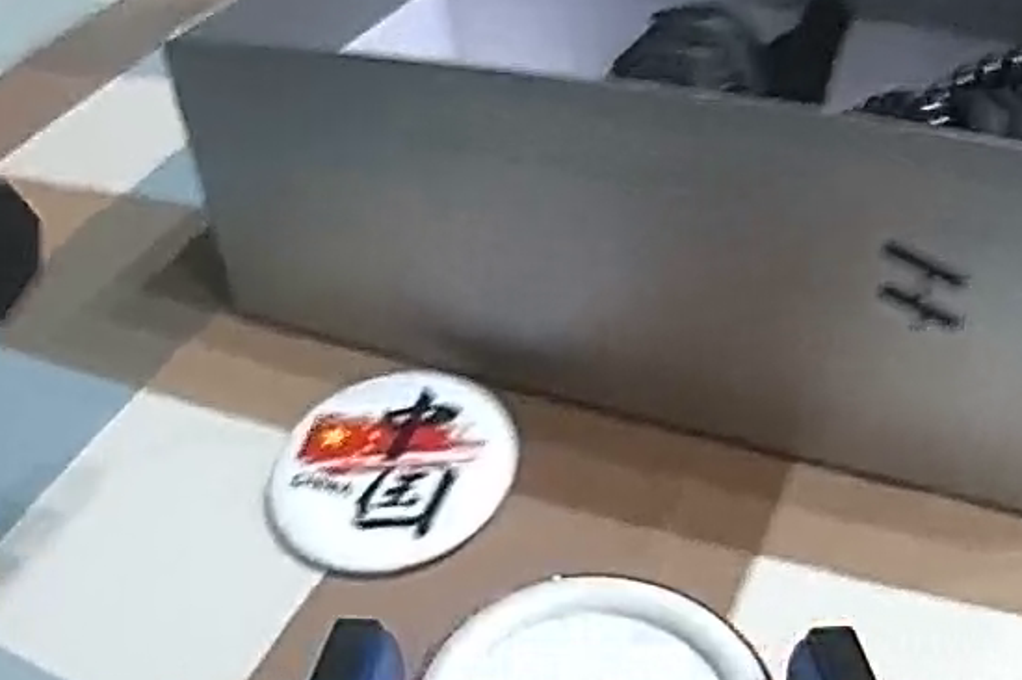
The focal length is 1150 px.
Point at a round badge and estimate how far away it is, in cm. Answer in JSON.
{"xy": [389, 474], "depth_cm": 18.6}
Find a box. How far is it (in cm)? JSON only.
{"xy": [420, 155], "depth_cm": 18.5}
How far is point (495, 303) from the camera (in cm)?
19.8
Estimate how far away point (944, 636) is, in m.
0.159
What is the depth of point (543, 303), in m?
0.193
